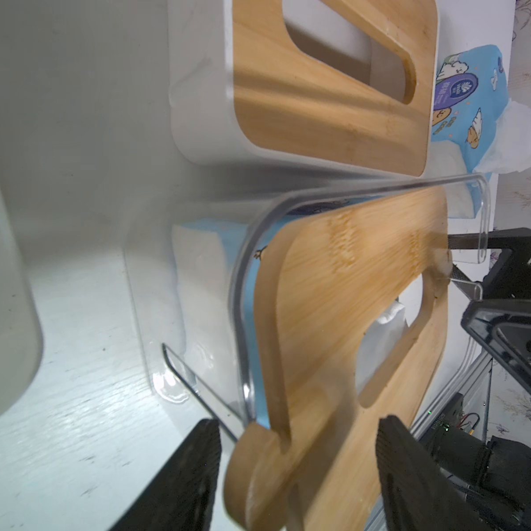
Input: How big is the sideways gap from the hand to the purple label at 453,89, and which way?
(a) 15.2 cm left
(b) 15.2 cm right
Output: (b) 15.2 cm right
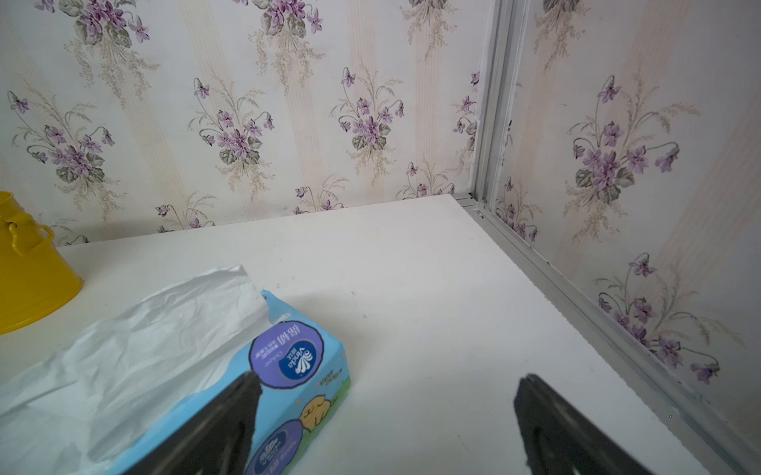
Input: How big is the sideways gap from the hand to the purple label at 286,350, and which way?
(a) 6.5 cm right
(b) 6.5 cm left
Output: (b) 6.5 cm left
